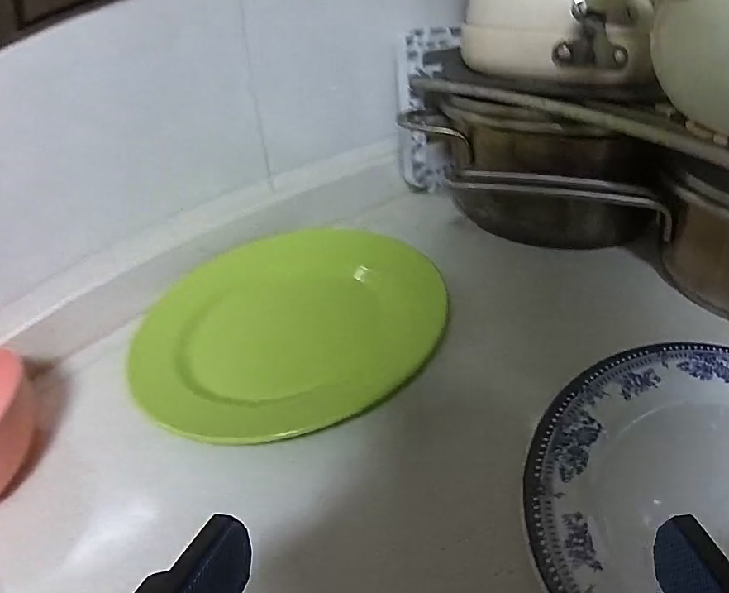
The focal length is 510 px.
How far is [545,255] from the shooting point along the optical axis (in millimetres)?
385

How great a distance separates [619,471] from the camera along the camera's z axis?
207 millimetres

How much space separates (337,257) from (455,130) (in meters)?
0.137

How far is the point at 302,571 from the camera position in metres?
0.198

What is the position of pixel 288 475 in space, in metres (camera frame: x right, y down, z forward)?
(-0.041, 0.089, 0.244)

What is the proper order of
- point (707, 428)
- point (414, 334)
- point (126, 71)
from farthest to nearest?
1. point (126, 71)
2. point (414, 334)
3. point (707, 428)

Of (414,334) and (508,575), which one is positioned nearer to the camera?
(508,575)

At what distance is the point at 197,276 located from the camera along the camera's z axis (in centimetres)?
39.0

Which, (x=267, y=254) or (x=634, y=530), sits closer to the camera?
(x=634, y=530)

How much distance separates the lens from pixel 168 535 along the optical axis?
0.222 metres

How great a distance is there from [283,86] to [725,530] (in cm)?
43.7

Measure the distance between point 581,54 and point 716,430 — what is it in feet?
0.866

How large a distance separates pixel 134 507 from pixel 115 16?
1.077 ft

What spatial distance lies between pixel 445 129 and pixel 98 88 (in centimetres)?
27.3

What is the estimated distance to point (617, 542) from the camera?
0.177m

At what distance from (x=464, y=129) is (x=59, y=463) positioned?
38.0 cm

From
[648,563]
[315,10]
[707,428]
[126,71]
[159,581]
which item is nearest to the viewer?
[159,581]

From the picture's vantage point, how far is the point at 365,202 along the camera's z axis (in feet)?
1.596

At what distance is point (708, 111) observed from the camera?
23.0 cm

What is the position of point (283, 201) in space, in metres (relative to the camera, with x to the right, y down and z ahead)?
(-0.072, -0.084, 0.439)

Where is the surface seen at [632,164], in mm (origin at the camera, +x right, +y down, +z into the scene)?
(195, -106, 335)

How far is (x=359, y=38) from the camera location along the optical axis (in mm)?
421

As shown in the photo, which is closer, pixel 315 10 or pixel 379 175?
pixel 315 10
